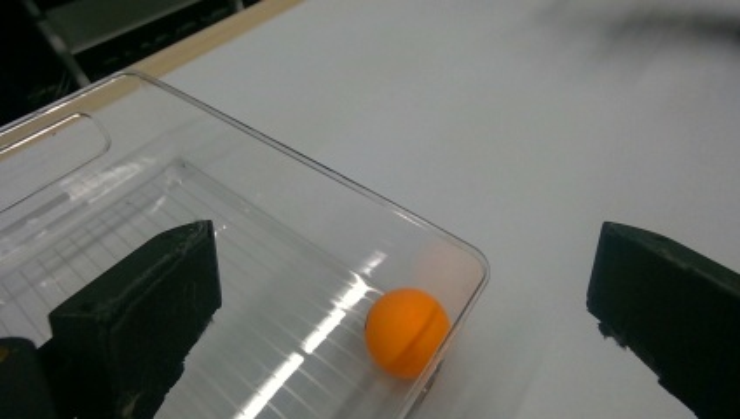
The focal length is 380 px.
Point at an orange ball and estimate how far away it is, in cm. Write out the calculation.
Pixel: (407, 327)
Edges: (379, 364), (427, 293)
Size in pixels = √((427 − 379)² + (364 − 293)²) = 86 px
Actual size ≈ 3.8 cm
Distance from the camera = focal length × actual size / size in pixels = 380 × 3.8 / 86 = 16.8 cm
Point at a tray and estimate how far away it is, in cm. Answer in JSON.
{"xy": [130, 163], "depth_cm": 30.7}
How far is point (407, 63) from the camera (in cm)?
38.6
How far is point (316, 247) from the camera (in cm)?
24.5
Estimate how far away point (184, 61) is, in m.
0.429
